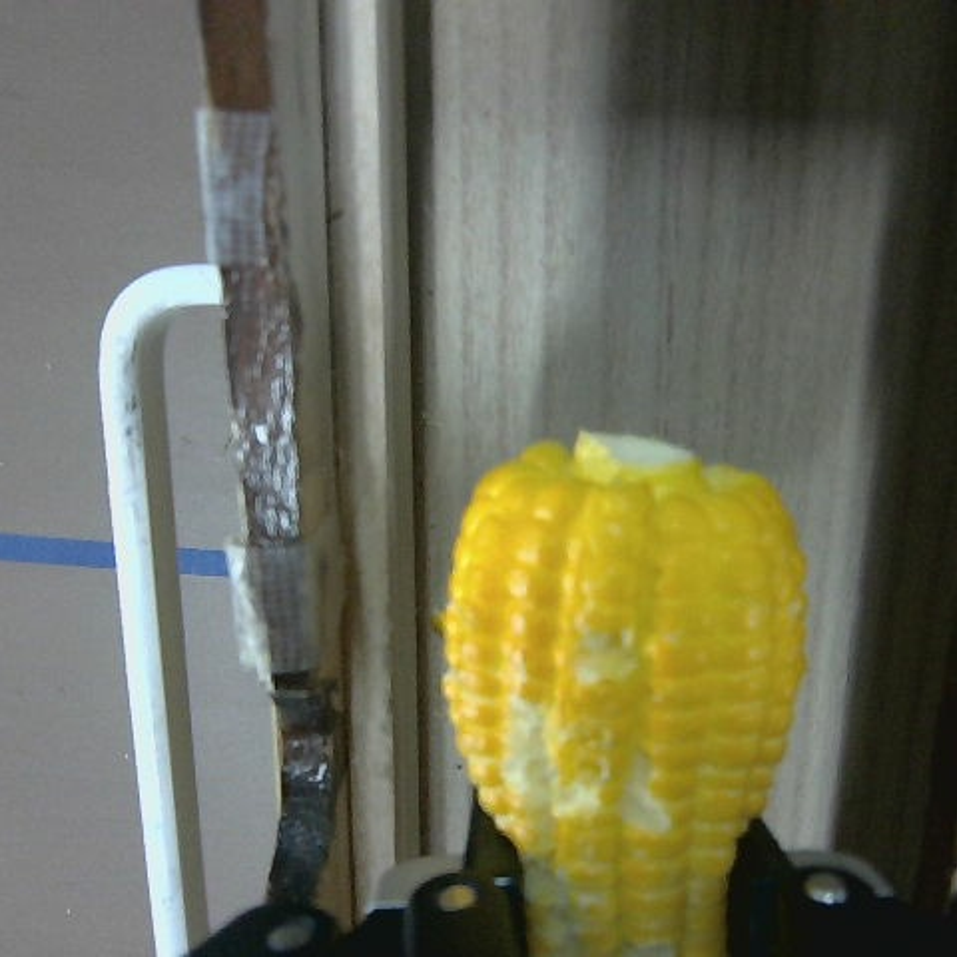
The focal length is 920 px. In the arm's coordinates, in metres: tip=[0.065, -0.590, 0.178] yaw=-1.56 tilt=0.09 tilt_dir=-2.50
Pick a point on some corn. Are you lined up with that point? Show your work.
Corn: at (621, 623)
Going straight down, the gripper lands at: (571, 674)
Error right in the image ≈ -0.003 m
Error up in the image ≈ 0.050 m
Image right, in the arm's axes = (cos(yaw), sin(yaw)) = (cos(-1.56), sin(-1.56)) = (0.011, -1.000)
Image up, in the arm's axes = (-sin(yaw), cos(yaw)) = (1.000, 0.011)
Move = error right × image right + error up × image up = -0.003 × (0.011, -1.000) + 0.050 × (1.000, 0.011) = (0.050, 0.004) m
Goal = tip + move = (0.065, -0.590) + (0.050, 0.004) = (0.115, -0.586) m
Length of the move = √(0.050² + 0.004²) = 0.050 m
Lined up (within 0.02 m)? 0.050 ≥ 0.02, so no
